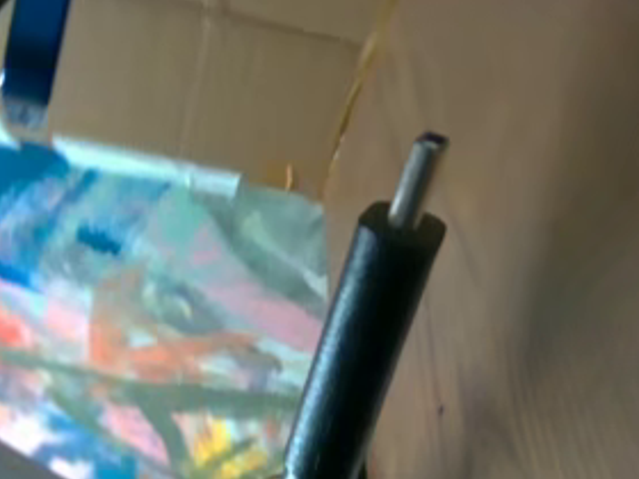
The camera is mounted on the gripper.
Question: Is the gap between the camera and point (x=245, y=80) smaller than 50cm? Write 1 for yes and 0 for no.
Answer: 0

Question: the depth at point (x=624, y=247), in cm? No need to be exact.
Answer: The camera is 31cm from point (x=624, y=247).

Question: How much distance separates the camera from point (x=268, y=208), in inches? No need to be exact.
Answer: I'd say 38in.

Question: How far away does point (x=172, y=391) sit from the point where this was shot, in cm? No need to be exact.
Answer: 121cm.

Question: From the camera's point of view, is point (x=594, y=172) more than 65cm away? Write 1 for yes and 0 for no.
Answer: 0

